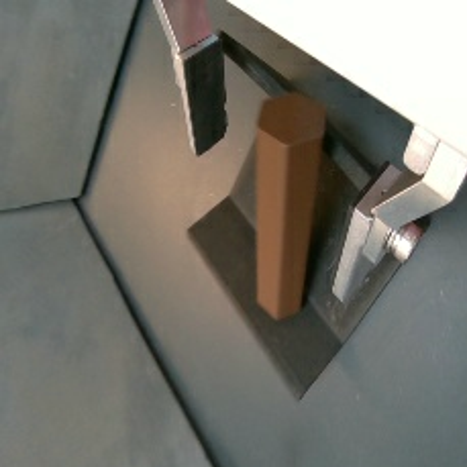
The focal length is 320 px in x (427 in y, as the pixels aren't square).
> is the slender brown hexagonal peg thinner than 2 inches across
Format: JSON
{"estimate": true}
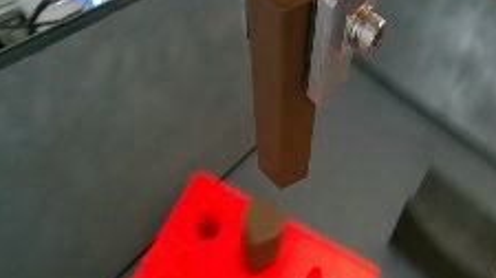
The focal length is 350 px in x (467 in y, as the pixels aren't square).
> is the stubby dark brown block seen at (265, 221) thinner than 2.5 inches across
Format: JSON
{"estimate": true}
